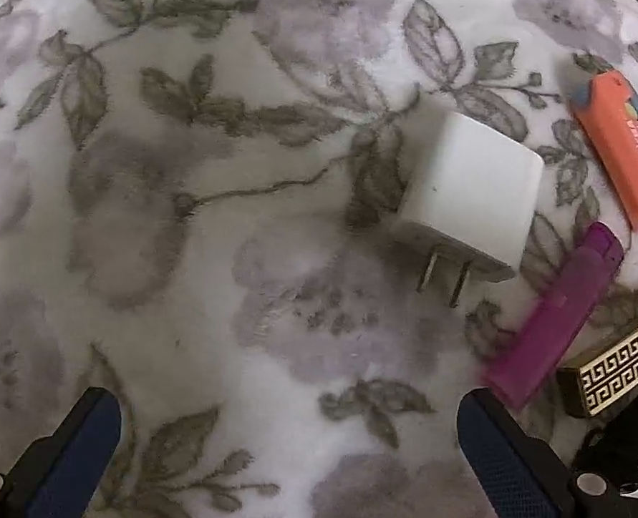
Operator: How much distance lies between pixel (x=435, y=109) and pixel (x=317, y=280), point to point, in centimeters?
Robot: 8.2 cm
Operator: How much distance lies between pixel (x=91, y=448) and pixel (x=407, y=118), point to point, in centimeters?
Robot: 14.9 cm
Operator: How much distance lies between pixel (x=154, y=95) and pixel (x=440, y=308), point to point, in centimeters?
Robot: 13.0 cm
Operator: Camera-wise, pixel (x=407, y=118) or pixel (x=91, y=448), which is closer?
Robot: pixel (x=91, y=448)
